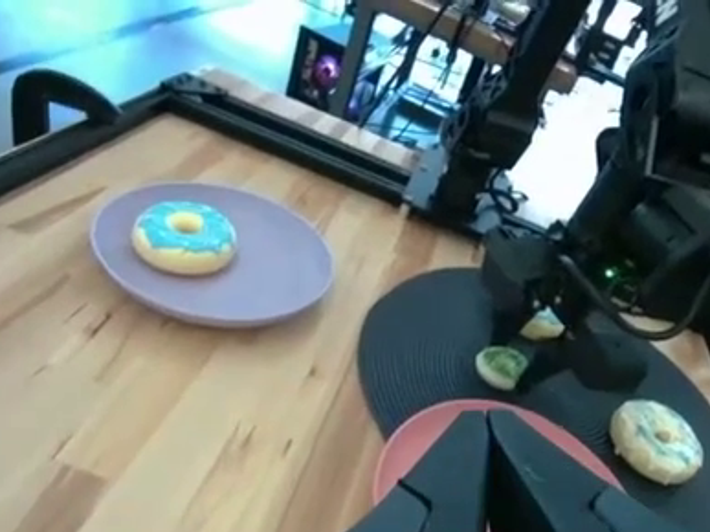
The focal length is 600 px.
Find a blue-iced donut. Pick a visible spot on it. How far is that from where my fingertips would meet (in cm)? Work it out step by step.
Where the fingertips would meet: at (491, 439), depth: about 11.0 cm
Blue-iced donut: at (184, 235), depth: about 48.9 cm
Forward = object depth - fingertip depth = 48.9 - 11.0 = 37.9 cm
Right of the fingertips: about -21.8 cm
Down from the fingertips: about -10.2 cm
Distance = sqrt(forward^2 + right^2 + down^2) = sqrt(37.9^2 + (-21.8)^2 + (-10.2)^2) = 44.9 cm
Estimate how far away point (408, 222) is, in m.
0.710
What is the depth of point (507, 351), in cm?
54.9
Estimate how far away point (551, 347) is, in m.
0.496
